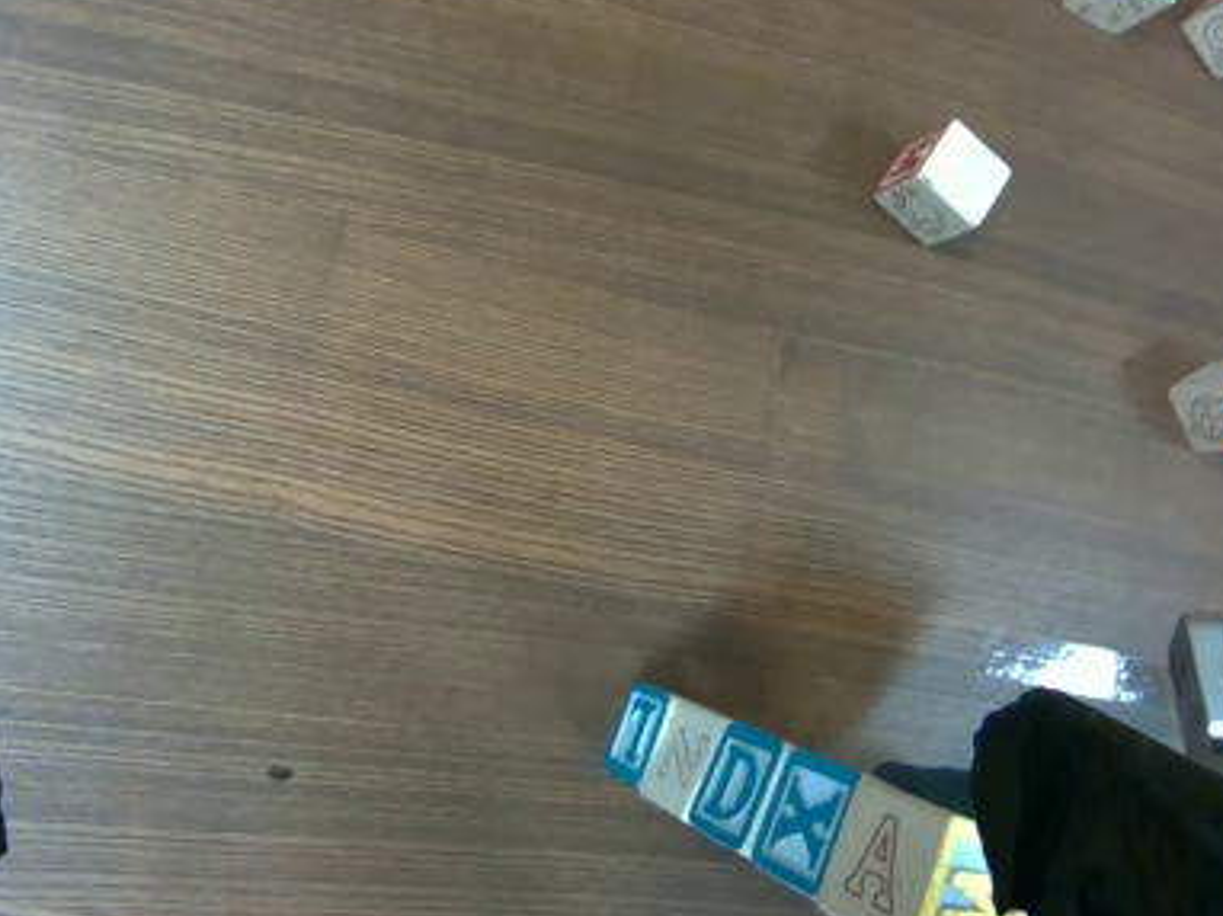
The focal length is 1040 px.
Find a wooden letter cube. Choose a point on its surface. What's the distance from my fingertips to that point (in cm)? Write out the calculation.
Where the fingertips would meet: at (494, 745), depth ≈ 9.5 cm
Wooden letter cube: at (946, 177), depth ≈ 37.2 cm
Forward = object depth − fingertip depth = 37.2 − 9.5 = 27.7 cm
Right of the fingertips ≈ 15.9 cm
Down from the fingertips ≈ -10.5 cm
Distance = √(forward² + right² + down²) = √(27.7² + 15.9² + (-10.5)²) = 33.6 cm
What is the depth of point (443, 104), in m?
0.357
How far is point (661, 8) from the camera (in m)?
0.385
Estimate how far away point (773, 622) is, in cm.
36.3
